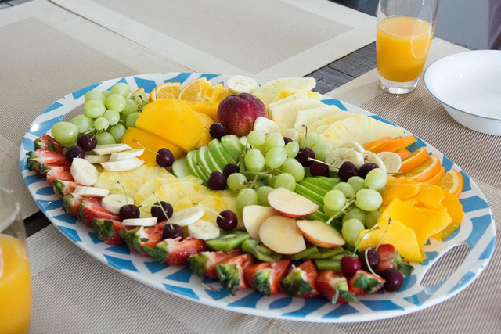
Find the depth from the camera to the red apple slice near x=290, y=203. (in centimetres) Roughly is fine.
73

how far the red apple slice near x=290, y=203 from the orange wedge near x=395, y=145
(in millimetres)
171

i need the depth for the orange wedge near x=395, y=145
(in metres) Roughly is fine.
0.84

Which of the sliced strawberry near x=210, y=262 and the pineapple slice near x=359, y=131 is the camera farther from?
pineapple slice

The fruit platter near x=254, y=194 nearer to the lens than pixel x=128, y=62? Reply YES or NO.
YES

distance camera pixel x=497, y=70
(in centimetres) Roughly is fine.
100

